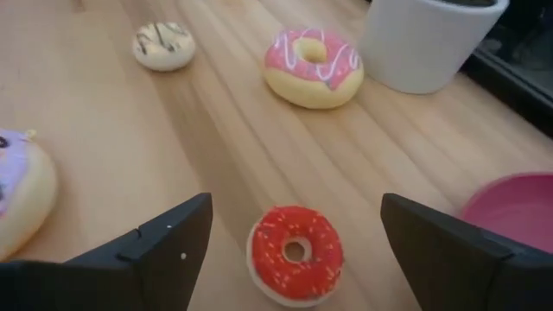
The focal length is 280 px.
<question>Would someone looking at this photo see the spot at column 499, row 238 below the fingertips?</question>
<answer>yes</answer>
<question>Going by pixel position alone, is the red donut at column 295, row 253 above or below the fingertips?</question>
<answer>below</answer>
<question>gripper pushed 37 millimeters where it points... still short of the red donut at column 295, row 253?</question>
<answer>no</answer>
